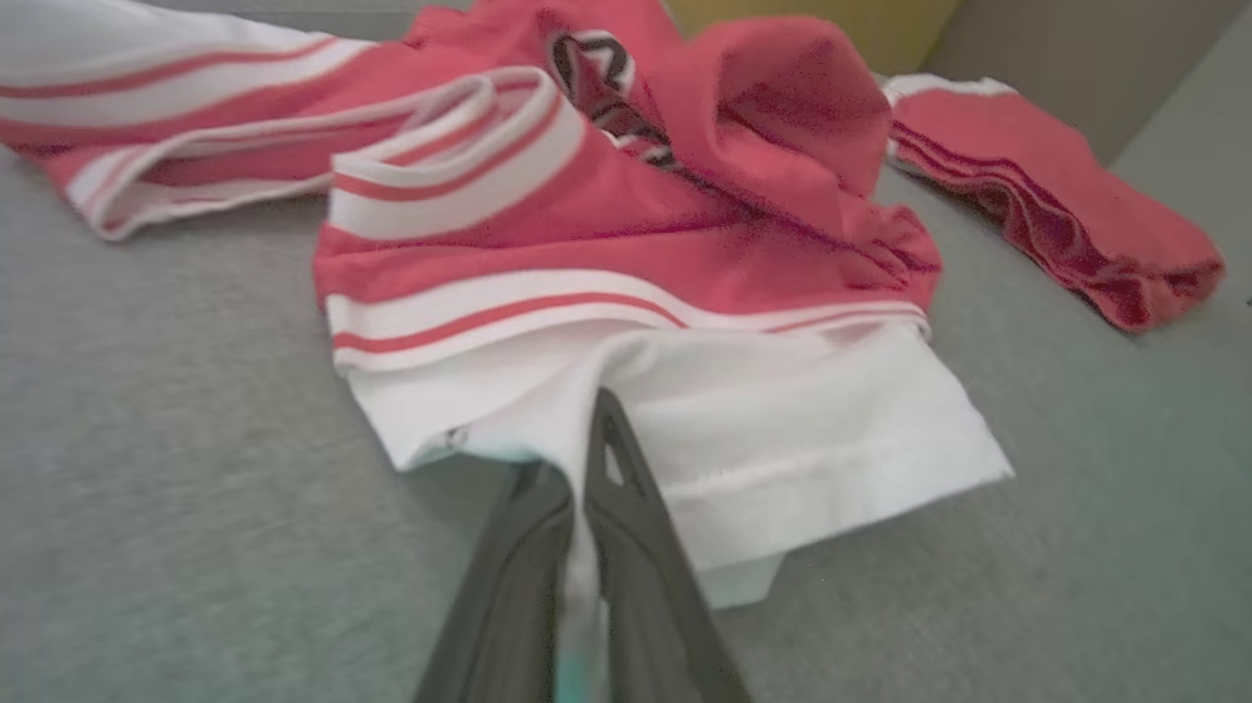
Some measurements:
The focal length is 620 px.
Along its longest axis, the garment located at <1120, 250> measures 18.8 centimetres.
